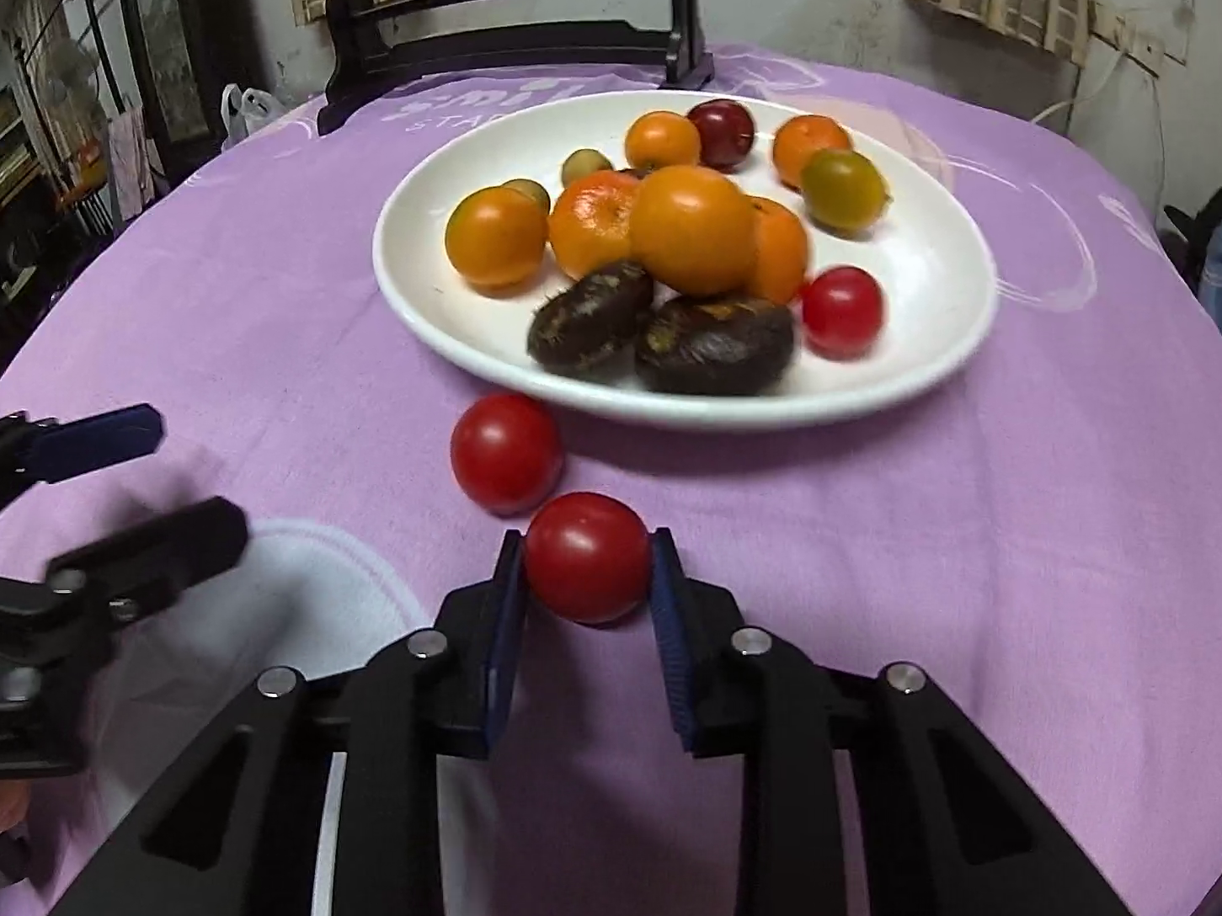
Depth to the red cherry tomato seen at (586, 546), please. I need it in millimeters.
roughly 104 mm
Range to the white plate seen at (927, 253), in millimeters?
roughly 186 mm
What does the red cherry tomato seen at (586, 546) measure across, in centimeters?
roughly 2.8 cm
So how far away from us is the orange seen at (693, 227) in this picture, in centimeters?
roughly 12.4 cm
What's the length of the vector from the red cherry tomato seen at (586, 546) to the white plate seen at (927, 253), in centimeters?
roughly 19.6 cm
